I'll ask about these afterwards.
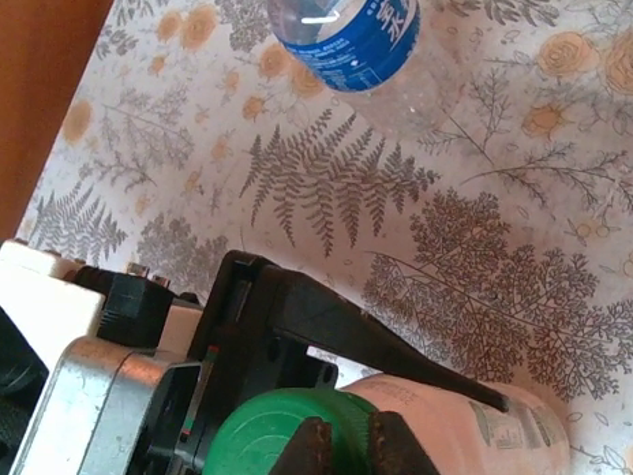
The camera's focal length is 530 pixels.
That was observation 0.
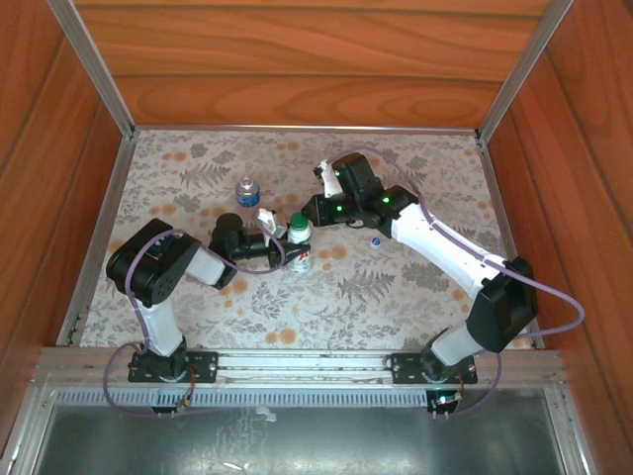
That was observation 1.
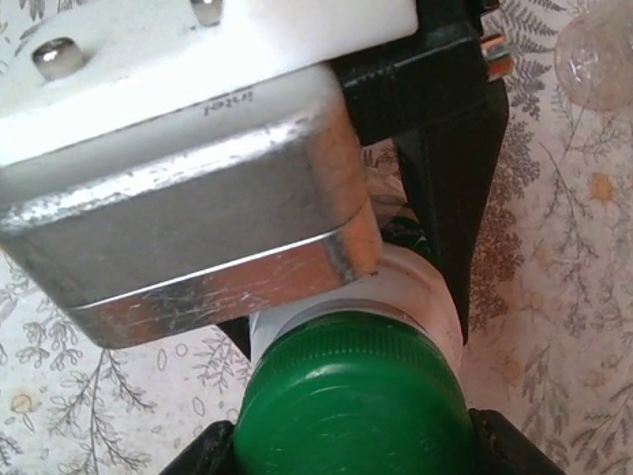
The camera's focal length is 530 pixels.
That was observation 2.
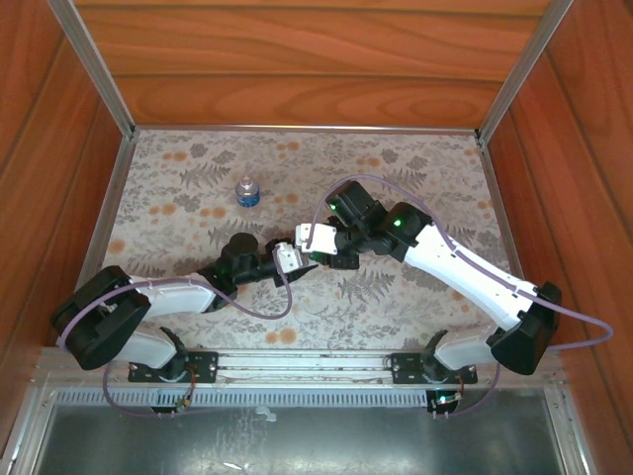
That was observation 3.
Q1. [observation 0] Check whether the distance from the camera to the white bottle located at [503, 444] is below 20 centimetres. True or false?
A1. True.

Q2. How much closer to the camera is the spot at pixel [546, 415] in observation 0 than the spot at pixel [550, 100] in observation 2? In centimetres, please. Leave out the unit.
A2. 11.2

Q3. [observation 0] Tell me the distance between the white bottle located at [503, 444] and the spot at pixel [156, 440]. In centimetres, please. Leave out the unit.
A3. 10.1

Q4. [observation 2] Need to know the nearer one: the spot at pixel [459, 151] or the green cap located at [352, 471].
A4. green cap located at [352, 471]

